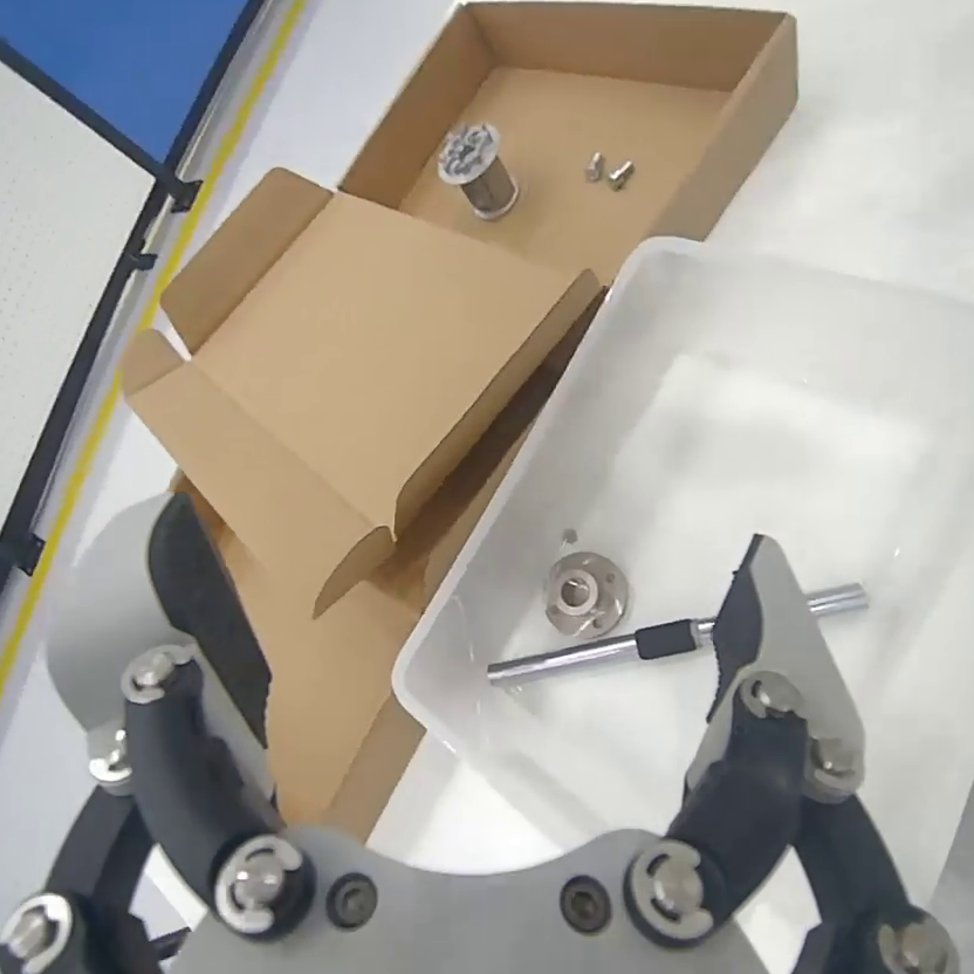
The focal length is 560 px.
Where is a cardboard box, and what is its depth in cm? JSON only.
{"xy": [354, 341], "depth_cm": 40.3}
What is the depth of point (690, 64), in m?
0.388
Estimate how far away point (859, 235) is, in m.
0.323
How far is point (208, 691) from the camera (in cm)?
8.5
